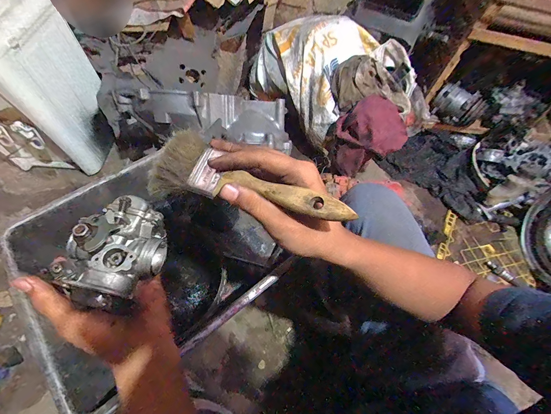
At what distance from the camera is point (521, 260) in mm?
920

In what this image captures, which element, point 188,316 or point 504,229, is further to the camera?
point 504,229

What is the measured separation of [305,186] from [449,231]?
3.191ft

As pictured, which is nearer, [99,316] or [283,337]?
[99,316]

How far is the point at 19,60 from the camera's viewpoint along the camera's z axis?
0.656 m

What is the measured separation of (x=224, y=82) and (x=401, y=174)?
2.750ft

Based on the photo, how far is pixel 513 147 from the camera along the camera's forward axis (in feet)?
3.425

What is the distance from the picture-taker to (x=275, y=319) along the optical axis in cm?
78.5

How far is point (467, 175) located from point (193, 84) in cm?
112.8

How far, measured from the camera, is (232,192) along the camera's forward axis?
0.225m

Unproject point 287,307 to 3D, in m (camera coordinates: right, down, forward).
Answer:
(0.038, 0.307, 0.794)

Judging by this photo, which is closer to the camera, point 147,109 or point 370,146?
point 147,109

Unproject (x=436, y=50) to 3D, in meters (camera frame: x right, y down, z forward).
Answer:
(0.604, -0.587, 0.976)

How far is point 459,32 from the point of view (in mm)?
839

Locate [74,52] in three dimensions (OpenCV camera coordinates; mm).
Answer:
(-632, -483, 819)

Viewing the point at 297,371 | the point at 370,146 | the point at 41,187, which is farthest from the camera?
the point at 41,187

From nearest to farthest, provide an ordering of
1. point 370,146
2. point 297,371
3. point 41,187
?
point 297,371
point 370,146
point 41,187

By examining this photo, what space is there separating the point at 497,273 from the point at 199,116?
3.539 ft

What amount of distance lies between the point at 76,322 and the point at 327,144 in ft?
2.864

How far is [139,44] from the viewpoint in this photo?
895mm

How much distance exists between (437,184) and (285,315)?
776 mm

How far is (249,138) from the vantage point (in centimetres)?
67.5

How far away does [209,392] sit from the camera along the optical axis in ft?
2.219
